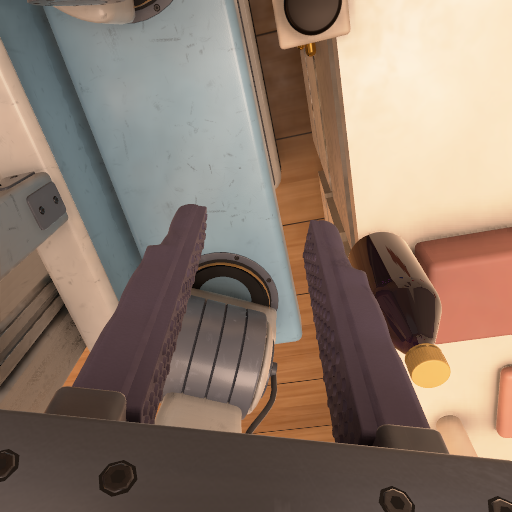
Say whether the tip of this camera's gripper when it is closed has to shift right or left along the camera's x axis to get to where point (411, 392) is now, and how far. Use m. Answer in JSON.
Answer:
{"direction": "right", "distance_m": 0.033}

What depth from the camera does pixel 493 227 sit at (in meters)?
0.462

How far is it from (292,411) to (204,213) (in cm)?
176.7

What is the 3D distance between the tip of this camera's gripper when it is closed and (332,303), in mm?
62

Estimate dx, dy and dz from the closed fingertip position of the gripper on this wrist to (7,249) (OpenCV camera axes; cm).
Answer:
(-17.7, 0.5, 12.5)

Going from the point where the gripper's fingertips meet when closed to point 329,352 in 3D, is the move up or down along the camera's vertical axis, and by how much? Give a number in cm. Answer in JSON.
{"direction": "down", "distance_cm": 3.5}

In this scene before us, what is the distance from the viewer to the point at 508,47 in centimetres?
37.8

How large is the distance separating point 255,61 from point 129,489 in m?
0.998

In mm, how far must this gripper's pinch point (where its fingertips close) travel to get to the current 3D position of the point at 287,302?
344

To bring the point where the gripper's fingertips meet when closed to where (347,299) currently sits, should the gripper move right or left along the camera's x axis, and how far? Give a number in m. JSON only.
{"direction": "right", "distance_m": 0.025}

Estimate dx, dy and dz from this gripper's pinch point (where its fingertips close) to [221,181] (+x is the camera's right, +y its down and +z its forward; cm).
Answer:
(-3.7, -6.8, 26.6)

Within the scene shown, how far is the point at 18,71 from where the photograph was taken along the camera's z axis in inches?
13.21

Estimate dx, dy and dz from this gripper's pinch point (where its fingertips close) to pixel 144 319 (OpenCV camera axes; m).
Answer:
(-0.026, 0.025, -0.071)

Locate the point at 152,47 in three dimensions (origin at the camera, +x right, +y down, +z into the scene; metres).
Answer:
(-0.095, -0.190, 0.376)

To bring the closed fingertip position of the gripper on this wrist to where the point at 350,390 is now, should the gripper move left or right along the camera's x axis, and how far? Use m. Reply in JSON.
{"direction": "right", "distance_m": 0.020}

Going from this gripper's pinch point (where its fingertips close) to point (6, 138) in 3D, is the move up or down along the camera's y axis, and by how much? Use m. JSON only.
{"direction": "up", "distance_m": 0.087}

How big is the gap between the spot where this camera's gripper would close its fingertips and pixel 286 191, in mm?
1157

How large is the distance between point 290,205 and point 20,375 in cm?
105.3

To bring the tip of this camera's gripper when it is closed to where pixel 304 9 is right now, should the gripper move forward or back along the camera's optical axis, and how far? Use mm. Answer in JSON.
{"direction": "forward", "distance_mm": 170}

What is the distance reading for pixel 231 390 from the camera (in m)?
0.369
